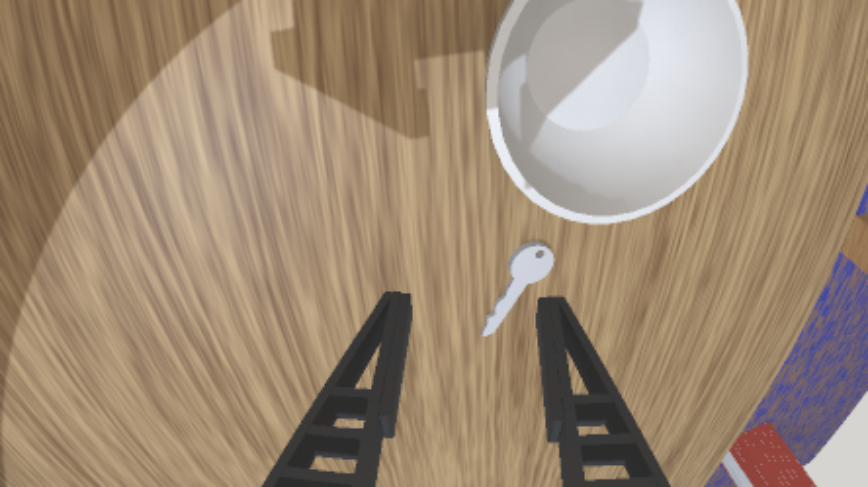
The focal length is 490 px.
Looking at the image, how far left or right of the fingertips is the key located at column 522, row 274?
0.018 m right.
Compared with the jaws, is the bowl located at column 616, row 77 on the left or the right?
Right.
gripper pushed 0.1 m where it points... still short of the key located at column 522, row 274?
No.
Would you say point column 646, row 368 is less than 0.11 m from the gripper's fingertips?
No.
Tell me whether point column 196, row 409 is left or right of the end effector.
Left.
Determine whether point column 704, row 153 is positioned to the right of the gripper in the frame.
Yes.
